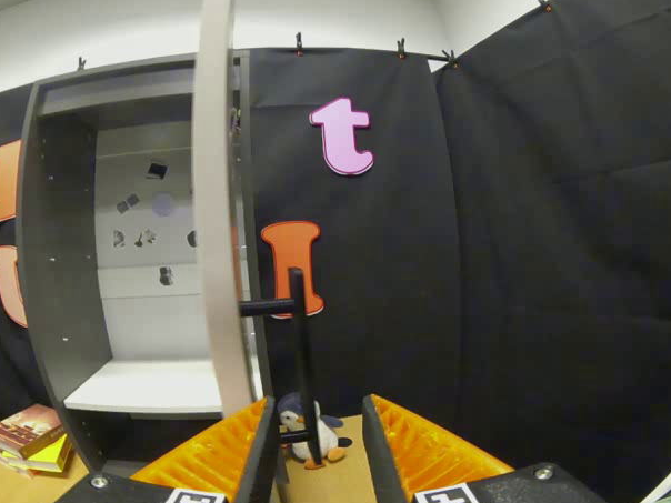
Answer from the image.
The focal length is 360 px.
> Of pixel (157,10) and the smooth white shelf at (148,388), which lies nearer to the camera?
the smooth white shelf at (148,388)
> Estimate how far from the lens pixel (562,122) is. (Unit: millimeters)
749 mm
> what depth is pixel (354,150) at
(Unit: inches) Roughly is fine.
42 in
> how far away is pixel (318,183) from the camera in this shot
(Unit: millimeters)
1035 mm
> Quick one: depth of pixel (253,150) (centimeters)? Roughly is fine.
100 cm
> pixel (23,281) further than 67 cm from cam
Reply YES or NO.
NO
